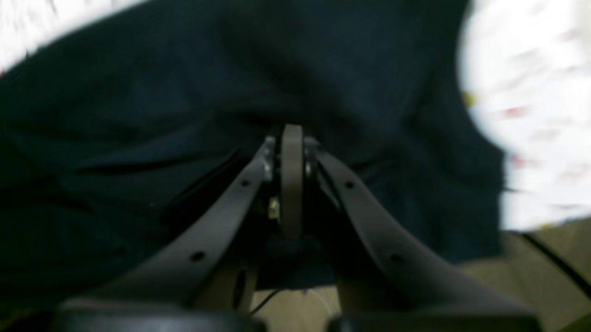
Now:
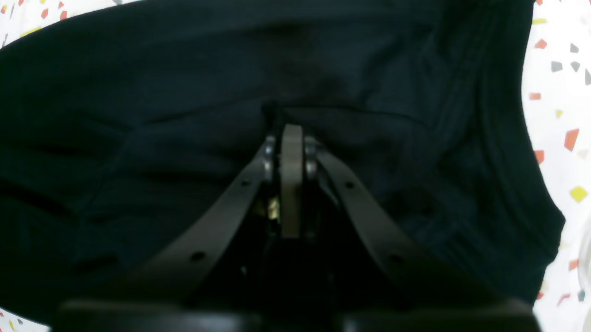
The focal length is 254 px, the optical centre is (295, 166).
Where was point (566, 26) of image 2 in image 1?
out of view
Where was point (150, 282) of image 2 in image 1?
on the gripper
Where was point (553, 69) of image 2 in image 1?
out of view
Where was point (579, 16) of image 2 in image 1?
out of view
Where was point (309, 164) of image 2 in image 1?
on the gripper
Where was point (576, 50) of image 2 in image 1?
out of view
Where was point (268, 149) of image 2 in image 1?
on the gripper
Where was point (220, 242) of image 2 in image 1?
on the gripper
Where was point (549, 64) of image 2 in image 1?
out of view
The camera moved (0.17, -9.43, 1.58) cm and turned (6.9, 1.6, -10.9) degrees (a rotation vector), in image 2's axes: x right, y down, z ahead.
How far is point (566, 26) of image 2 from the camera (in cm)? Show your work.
Same point in image 1: out of view, so can't triangulate
Depth by eye ≈ 14.3 cm
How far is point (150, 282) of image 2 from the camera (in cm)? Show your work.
Same point in image 1: it moves with the camera, so can't triangulate
Depth by eye ≈ 4.8 cm
